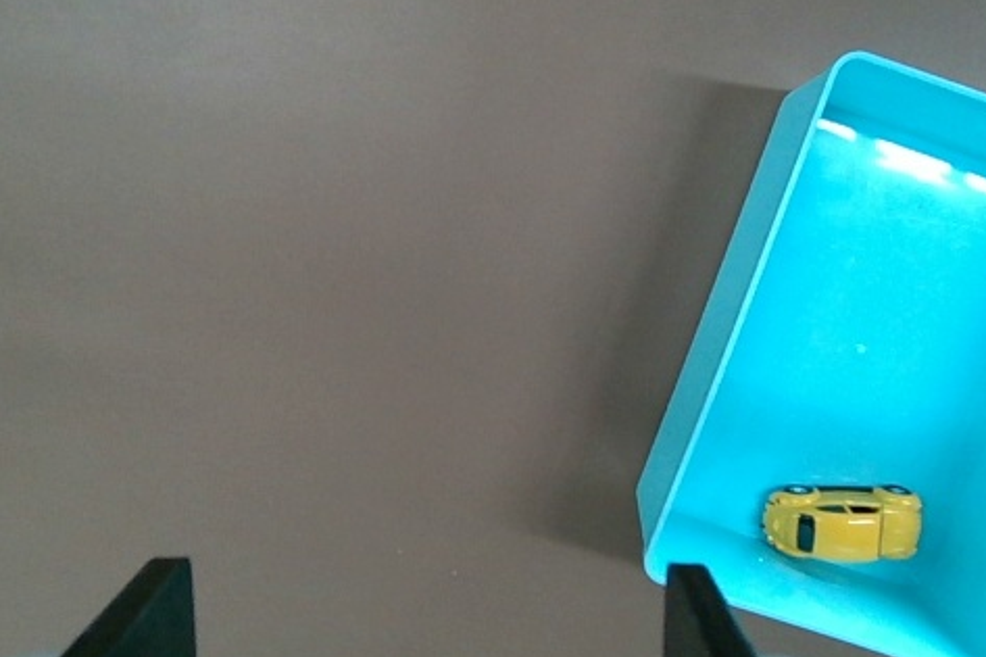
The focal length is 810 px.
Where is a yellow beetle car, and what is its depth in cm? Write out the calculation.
Location: (809, 522)
Opposite edges: (761, 524), (920, 524)
Size in the image = 920 - 761 = 159 px
Actual size ≈ 9.9 cm
Distance from the camera = focal length · actual size / size in the image = 810 · 9.9 / 159 = 50.4 cm
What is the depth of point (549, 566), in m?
0.582
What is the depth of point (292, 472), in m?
0.577
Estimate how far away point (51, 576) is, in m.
0.591
